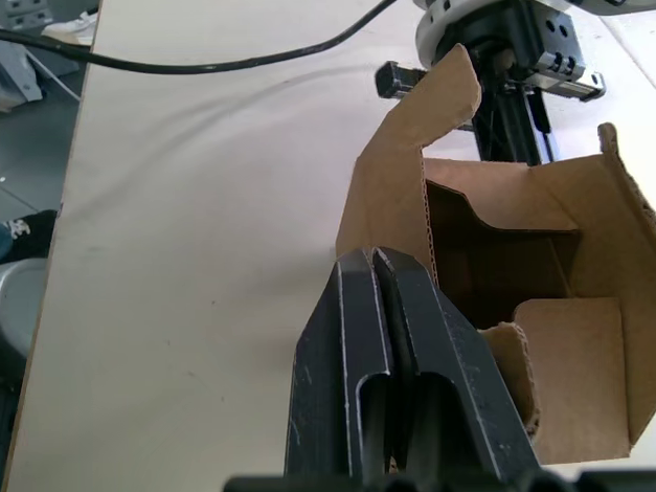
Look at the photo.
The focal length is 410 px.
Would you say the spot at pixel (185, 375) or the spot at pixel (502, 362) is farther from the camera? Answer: the spot at pixel (185, 375)
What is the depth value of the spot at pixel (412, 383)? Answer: 6 centimeters
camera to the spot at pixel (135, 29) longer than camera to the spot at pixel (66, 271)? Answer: yes
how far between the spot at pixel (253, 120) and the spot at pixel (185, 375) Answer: 14 centimeters
